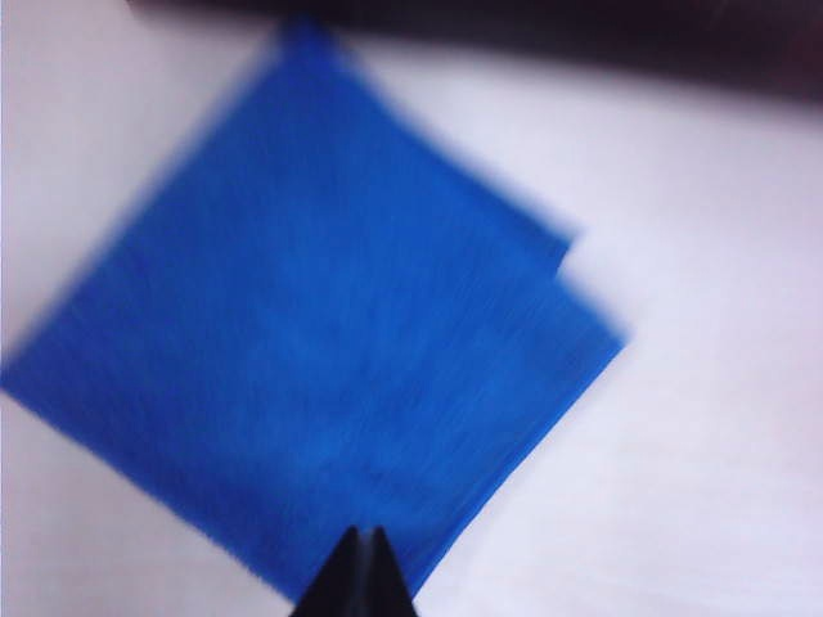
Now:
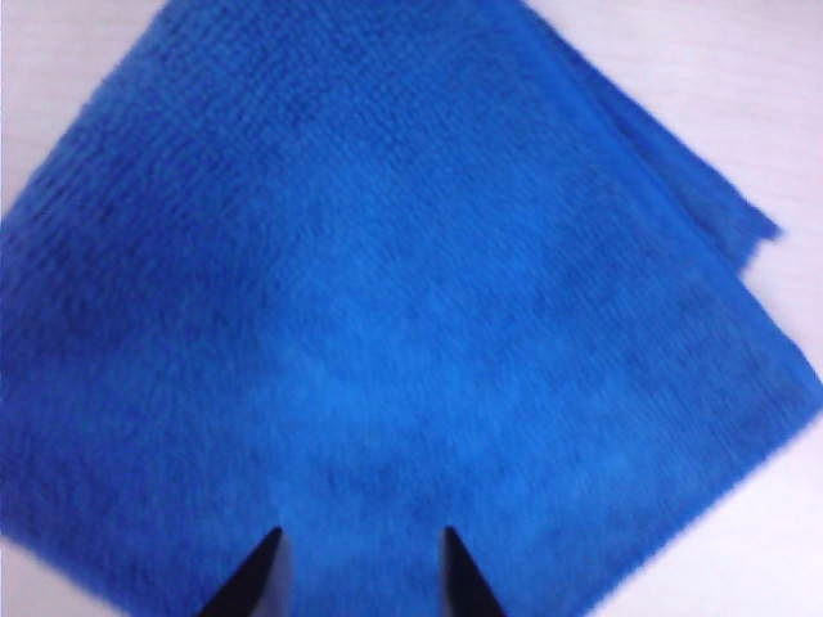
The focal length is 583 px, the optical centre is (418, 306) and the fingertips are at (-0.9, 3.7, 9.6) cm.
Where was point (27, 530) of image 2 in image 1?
[101, 442]
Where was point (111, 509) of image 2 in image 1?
[158, 428]
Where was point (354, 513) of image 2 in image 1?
[323, 424]
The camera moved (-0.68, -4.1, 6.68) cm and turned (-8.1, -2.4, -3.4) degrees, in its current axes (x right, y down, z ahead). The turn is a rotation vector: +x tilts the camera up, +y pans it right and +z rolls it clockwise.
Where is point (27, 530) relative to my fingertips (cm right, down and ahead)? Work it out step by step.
Match in image 1: (101, 442)
Lens distortion: small
With the camera's turn undone = (101, 442) rotated by (8.1, 2.4, 3.4) degrees = (133, 338)
Disparity in y = 338 - 530 = -192 px
Pixels from centre = 338 - 306 = 32 px
Depth = (focal length · move down - pixels from centre · move ahead) / disparity = (583 · (-4.1) - 32 · 6.68) / (-192) = (-2390.3 - 213.76) / (-192) = -2604.06 / (-192) = 13.6 cm
Right of the camera = (x - centre x) · depth / focal length = (27 - 418) · 13.6 / 583 = -9.1 cm
Down from the camera = (y - centre y) · depth / focal length = (530 - 306) · 13.6 / 583 = 5.2 cm
From the fingertips = (right, down, depth) - fingertips = (-9.1, 5.2, 13.6) - (-0.9, 3.7, 9.6) = (-8.2, 1.5, 4.0) cm
Between the fingers? no
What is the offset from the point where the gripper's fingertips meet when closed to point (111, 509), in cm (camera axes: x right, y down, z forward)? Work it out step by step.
Match in image 1: (158, 428)
Lens distortion: small
With the camera's turn undone = (158, 428) rotated by (8.1, 2.4, 3.4) degrees = (187, 328)
Disparity in y = 328 - 509 = -181 px
Pixels from centre = 328 - 306 = 22 px
Depth = (focal length · move down - pixels from centre · move ahead) / disparity = (583 · (-4.1) - 22 · 6.68) / (-181) = (-2390.3 - 146.96) / (-181) = -2537.26 / (-181) = 14.0 cm
Right of the camera = (x - centre x) · depth / focal length = (111 - 418) · 14.0 / 583 = -7.4 cm
Down from the camera = (y - centre y) · depth / focal length = (509 - 306) · 14.0 / 583 = 4.9 cm
From the fingertips = (right, down, depth) - fingertips = (-7.4, 4.9, 14.0) - (-0.9, 3.7, 9.6) = (-6.5, 1.2, 4.4) cm
Between the fingers? no
